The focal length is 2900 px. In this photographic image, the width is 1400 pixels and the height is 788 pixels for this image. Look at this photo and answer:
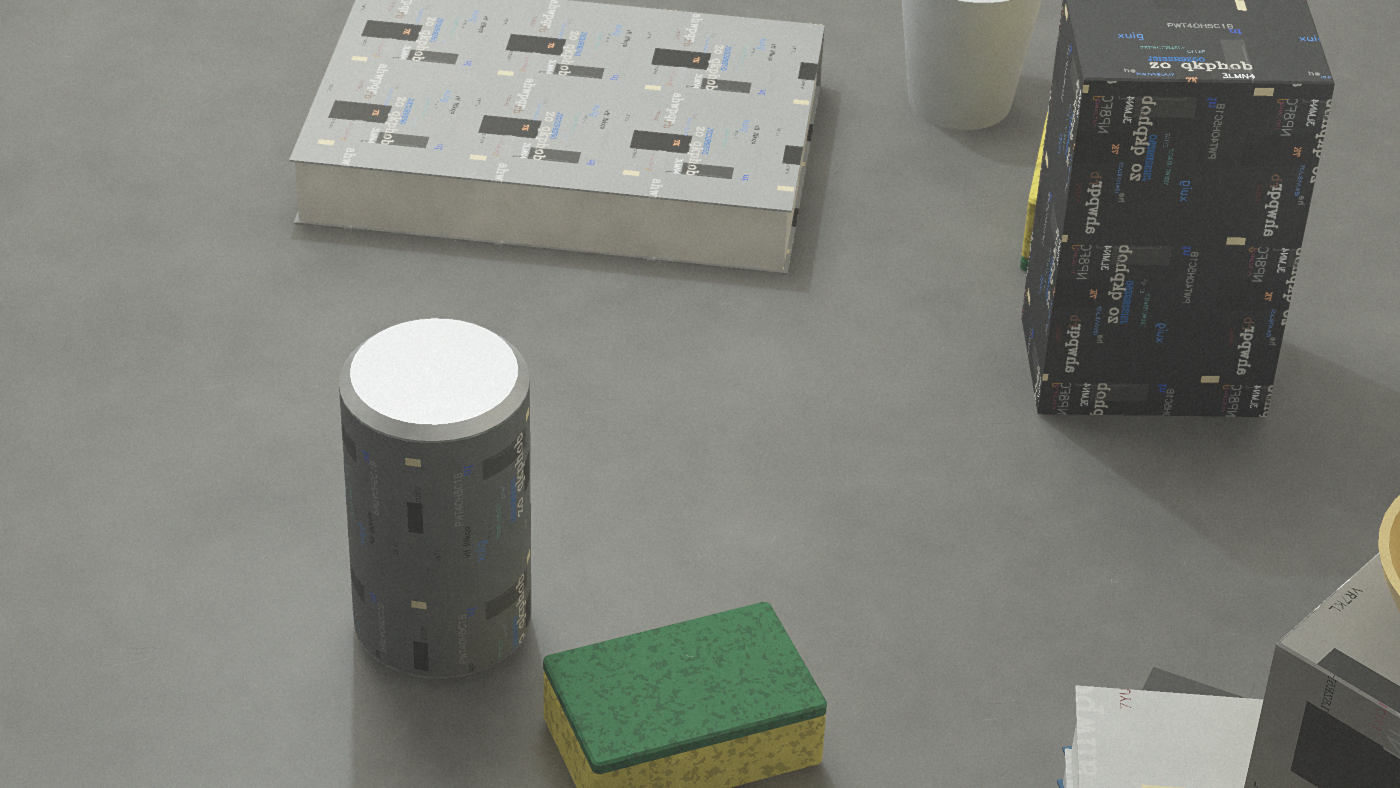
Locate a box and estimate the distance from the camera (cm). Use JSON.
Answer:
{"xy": [1172, 204], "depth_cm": 112.0}

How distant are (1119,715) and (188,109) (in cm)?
58.1

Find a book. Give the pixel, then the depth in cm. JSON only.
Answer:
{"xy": [566, 129], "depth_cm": 127.4}

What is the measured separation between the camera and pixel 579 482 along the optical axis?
1.146m

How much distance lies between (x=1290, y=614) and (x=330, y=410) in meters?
0.389

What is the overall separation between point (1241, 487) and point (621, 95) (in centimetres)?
33.4

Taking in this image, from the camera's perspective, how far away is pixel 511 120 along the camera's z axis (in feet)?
4.193

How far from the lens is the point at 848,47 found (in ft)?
4.578

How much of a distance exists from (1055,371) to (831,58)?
0.903 ft

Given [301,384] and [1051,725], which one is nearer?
[1051,725]

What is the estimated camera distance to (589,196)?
4.080 ft

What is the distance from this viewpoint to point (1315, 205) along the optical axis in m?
1.307

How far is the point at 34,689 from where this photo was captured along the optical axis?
1.050m

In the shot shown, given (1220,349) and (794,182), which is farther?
(794,182)

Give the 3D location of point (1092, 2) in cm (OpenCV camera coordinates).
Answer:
(15.2, -15.2, 112.3)

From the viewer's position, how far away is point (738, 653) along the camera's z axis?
3.383 ft

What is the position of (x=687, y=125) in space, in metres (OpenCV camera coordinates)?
(-0.006, -0.119, 1.279)

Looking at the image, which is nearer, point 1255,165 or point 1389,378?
point 1255,165

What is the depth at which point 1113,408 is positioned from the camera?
1.185 m
